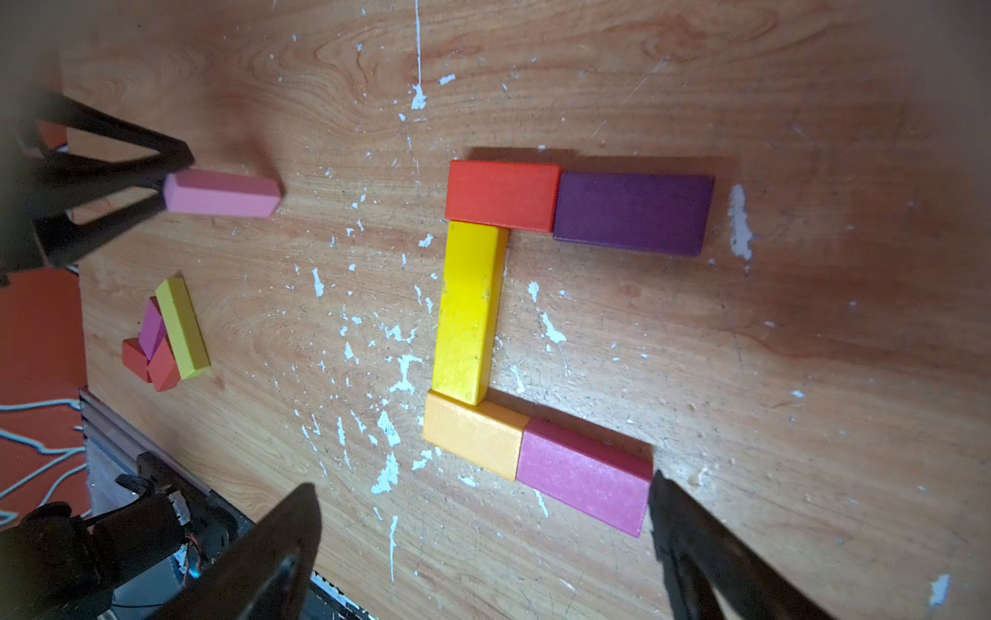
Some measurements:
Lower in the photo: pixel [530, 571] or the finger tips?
Pixel [530, 571]

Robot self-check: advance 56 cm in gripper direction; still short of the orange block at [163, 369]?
Nope

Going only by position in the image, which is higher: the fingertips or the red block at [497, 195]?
The red block at [497, 195]

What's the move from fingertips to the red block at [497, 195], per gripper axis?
Right 0.4 cm, up 5.6 cm and forward 11.2 cm

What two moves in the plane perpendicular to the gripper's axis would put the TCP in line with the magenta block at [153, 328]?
Left 34.5 cm and down 9.4 cm

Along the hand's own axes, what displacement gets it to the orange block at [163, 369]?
Left 33.2 cm, down 12.8 cm and forward 22.4 cm

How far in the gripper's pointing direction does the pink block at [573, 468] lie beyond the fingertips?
5.4 cm

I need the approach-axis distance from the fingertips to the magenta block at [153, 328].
24.3 cm

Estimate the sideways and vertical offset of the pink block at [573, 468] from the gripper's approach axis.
Right 4.1 cm and down 5.3 cm

